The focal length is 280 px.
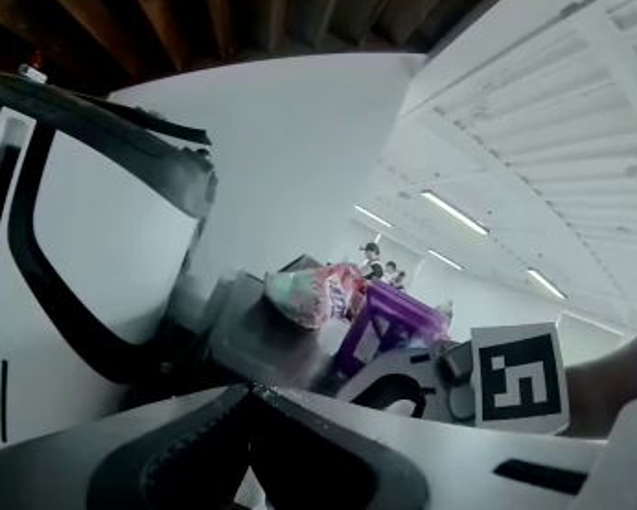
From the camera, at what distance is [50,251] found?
307mm

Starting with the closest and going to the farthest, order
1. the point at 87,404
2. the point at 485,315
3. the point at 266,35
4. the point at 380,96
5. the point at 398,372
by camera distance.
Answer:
1. the point at 398,372
2. the point at 87,404
3. the point at 266,35
4. the point at 380,96
5. the point at 485,315

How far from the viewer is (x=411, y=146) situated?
3188mm

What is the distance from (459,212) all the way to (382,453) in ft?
14.884

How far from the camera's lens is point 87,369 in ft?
1.218

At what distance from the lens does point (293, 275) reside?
1.997ft

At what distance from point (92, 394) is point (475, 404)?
60.0 centimetres

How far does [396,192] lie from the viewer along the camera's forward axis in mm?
4446

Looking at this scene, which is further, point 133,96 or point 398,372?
point 133,96

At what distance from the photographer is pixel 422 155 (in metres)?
3.271

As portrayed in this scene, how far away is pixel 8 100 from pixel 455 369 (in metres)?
0.659

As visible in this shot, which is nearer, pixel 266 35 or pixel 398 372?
pixel 398 372

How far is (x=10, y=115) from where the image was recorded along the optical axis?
0.748 feet

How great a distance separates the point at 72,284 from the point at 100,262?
0.061m

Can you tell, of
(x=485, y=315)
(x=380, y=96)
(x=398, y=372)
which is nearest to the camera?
(x=398, y=372)

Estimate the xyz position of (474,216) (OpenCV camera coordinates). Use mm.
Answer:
(2374, -563, 4154)

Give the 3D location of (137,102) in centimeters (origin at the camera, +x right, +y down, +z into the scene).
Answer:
(-107.0, -96.7, 133.7)

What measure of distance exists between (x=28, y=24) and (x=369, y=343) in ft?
5.567

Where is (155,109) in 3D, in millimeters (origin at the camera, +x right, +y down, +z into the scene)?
(-950, -906, 1376)

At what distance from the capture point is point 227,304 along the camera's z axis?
1.599 ft

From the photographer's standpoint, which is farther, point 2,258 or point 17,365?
point 17,365

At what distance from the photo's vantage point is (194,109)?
143.5 centimetres

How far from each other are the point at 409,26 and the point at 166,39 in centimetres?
136.4
